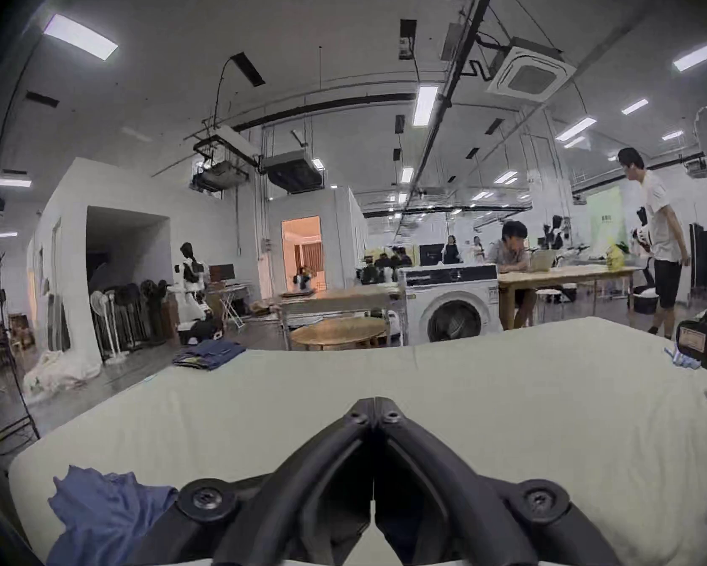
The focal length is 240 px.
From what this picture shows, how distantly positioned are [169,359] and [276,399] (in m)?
3.187

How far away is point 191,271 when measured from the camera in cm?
309.9

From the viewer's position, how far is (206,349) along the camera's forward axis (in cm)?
88.1

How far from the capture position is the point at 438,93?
9.517 ft

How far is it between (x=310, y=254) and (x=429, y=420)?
670.2 centimetres

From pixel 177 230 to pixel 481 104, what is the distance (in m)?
8.065

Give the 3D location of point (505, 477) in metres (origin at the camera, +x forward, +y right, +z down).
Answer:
(0.223, 0.216, 0.283)

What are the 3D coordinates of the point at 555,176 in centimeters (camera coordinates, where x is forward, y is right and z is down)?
(457.2, 539.5, -300.7)

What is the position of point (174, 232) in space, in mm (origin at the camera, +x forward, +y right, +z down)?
(3995, -3654, -1062)

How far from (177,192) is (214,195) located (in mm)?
1675

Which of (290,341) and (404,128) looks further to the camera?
(404,128)

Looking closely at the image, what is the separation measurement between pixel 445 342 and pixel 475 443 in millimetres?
585

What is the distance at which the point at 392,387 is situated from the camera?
58.5 cm

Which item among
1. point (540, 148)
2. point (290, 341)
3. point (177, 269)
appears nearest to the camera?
point (290, 341)

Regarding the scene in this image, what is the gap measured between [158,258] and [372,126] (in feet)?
21.788

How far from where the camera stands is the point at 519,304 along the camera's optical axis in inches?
74.24

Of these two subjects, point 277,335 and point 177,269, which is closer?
point 177,269

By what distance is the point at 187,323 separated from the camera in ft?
10.084

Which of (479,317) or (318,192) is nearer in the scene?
(479,317)

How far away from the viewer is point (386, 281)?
278.5cm

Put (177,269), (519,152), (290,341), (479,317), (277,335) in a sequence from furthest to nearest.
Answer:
(519,152) → (277,335) → (177,269) → (290,341) → (479,317)

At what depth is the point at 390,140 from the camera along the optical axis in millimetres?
7229

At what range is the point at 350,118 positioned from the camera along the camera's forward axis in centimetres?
586.3
